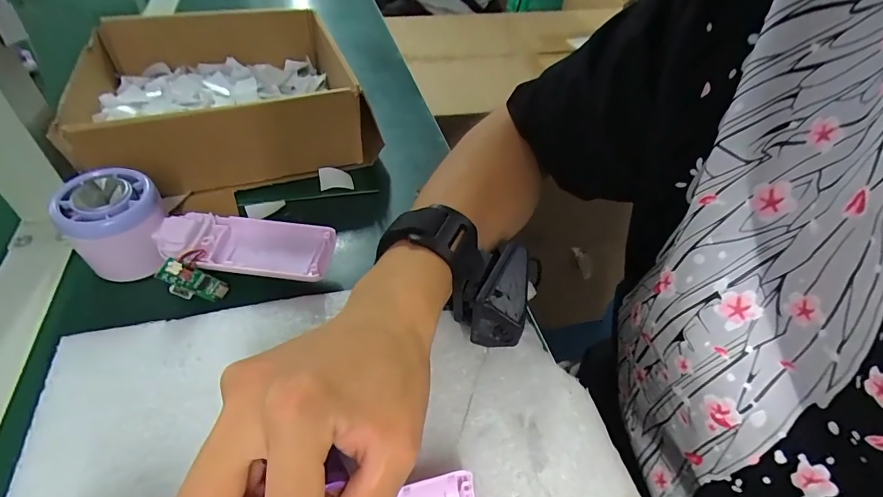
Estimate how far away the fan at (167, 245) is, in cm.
29.0
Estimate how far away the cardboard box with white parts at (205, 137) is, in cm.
41.5
